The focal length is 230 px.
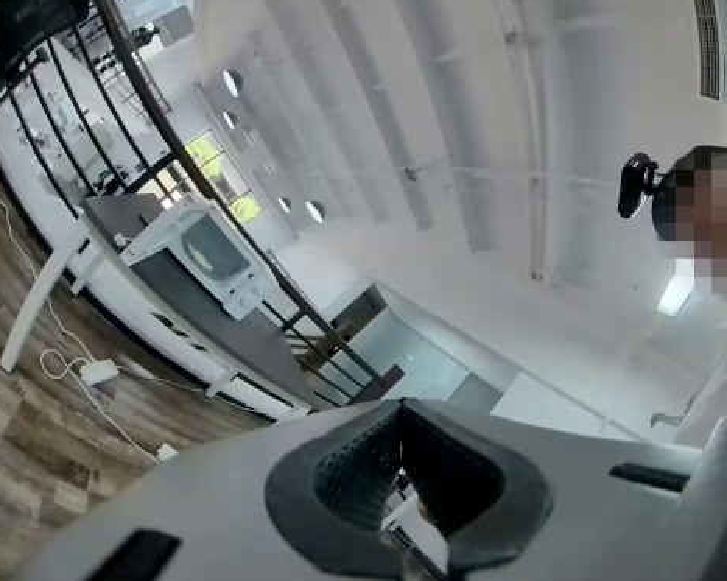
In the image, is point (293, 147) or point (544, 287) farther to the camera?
point (293, 147)

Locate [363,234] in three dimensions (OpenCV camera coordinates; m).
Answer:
(-0.019, -1.407, 5.836)

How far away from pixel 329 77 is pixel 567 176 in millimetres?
4275

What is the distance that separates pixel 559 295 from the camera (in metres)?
2.553

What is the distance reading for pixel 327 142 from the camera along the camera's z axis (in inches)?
189.97

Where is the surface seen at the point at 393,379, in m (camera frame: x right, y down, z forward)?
(0.379, 1.209, 3.078)

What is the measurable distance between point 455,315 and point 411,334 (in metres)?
2.375

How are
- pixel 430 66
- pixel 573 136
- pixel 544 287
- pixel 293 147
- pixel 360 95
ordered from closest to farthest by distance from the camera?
pixel 573 136, pixel 430 66, pixel 544 287, pixel 360 95, pixel 293 147

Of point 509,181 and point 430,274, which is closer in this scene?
point 509,181

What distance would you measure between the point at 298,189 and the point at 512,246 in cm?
640.3

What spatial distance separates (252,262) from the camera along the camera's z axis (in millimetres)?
1020

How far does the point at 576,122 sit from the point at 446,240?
3.076 meters

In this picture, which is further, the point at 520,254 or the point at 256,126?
the point at 256,126

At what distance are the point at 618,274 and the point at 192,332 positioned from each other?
3.569 m

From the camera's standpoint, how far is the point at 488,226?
125.84 inches

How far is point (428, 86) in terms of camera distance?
86.40 inches

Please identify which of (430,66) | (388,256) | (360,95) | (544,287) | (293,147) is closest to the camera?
(430,66)

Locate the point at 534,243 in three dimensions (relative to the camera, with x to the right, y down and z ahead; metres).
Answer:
(2.130, -0.588, 2.444)

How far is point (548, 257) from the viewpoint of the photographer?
7.929 ft

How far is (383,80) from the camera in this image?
280.6cm

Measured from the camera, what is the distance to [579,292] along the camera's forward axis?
2.302m

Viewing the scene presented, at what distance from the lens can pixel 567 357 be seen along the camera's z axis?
2.088 meters

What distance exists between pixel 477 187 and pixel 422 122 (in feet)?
4.127
